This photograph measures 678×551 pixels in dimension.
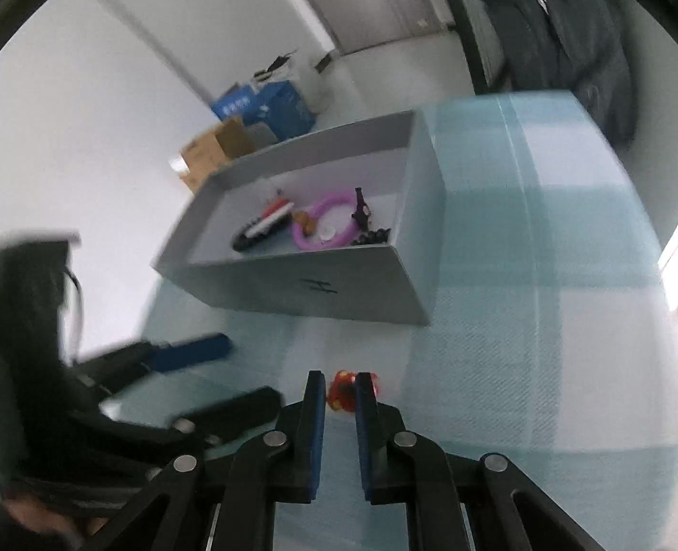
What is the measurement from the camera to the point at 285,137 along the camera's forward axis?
1182 mm

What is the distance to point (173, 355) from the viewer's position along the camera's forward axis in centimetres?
16.5

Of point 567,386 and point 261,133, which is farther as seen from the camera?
point 261,133

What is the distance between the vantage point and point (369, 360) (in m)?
0.143

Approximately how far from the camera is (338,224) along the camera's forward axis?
204mm

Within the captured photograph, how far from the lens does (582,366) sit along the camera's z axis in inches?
3.58

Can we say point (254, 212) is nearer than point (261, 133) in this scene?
Yes

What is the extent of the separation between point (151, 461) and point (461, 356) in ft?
0.458

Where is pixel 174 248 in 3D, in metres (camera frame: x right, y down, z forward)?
(-0.127, -0.023, 0.203)

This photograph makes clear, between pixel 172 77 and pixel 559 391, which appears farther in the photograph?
pixel 172 77

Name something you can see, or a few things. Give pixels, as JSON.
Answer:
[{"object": "small red-and-clear trinket", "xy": [341, 389]}]

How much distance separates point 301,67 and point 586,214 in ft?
4.902

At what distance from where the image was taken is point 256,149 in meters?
0.992

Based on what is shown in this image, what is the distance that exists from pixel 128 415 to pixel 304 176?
0.908 ft

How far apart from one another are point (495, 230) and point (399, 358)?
8.9 centimetres

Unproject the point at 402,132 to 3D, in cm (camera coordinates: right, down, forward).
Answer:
(3.6, -8.2, 15.2)

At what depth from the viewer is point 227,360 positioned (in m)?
0.189

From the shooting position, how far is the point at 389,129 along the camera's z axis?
6.03 inches
